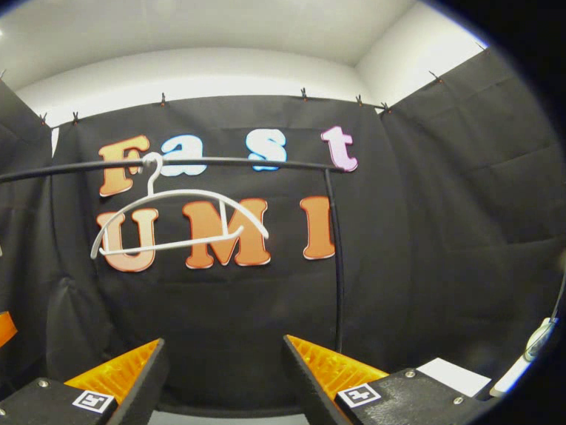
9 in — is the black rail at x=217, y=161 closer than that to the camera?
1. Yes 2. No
2.
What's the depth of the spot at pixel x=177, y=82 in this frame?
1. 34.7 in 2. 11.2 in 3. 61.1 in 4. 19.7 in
3.
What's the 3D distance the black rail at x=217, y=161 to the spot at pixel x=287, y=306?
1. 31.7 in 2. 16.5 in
1.
